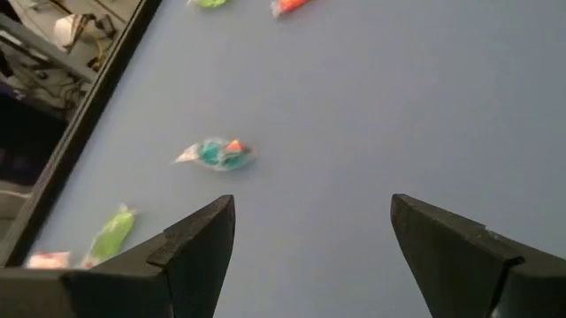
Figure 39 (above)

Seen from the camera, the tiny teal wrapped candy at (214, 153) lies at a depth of 9 in.
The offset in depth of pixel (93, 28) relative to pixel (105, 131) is 87 in.
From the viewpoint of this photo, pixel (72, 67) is 72 in away.
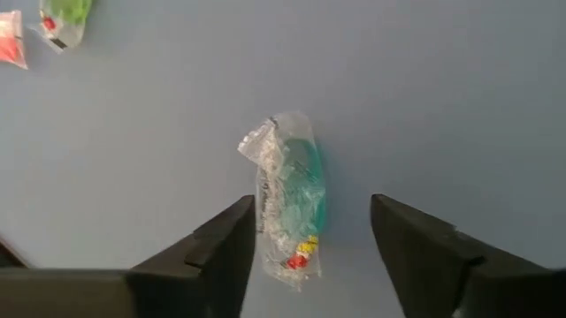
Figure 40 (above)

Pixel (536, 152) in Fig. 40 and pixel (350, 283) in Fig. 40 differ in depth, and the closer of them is pixel (536, 152) in Fig. 40.
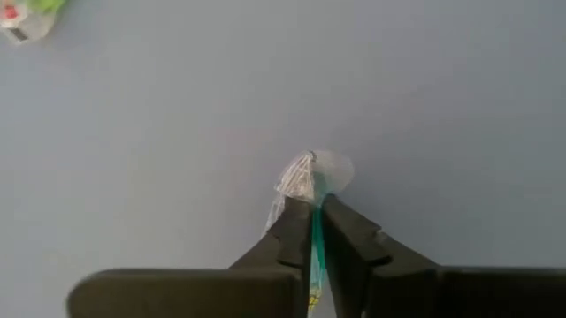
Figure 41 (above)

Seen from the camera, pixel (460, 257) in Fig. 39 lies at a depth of 3 in.
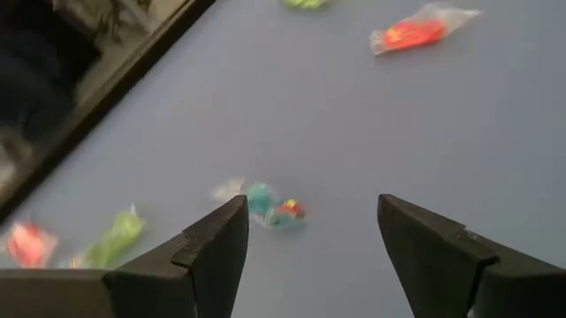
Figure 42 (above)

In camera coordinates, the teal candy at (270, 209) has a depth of 7 in.
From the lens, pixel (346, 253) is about 7 in away.
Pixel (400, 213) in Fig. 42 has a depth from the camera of 3 in.
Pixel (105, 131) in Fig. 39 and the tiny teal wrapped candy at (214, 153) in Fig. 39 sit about 8 in from each other.
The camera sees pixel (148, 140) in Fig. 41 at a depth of 6 in.
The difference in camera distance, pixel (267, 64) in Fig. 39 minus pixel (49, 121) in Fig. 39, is -67 in.
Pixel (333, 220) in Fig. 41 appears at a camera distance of 3 in.
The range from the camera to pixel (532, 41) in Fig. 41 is 4 in.
